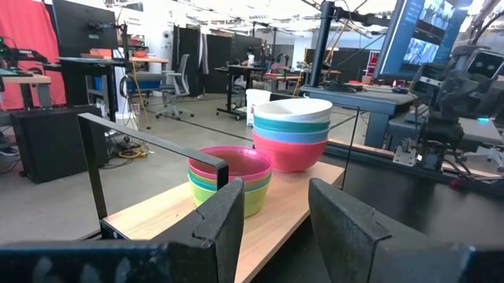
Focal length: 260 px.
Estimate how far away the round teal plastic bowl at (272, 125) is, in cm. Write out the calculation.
Physical span ≈ 13.2 cm
Edges: (254, 122), (328, 128)
Span in pixels = sqrt((328 - 254)^2 + (128 - 122)^2) = 74 px
Distance from the camera = focal length * physical span / span in pixels = 260 * 13.2 / 74 = 46.4 cm
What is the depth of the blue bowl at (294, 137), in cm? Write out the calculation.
Physical span ≈ 12.7 cm
Edges: (256, 133), (326, 136)
Span in pixels = sqrt((326 - 256)^2 + (136 - 133)^2) = 70 px
Distance from the camera = focal length * physical span / span in pixels = 260 * 12.7 / 70 = 47.2 cm
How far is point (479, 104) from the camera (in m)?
0.448
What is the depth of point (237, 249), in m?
0.086
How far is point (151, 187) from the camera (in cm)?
201.0
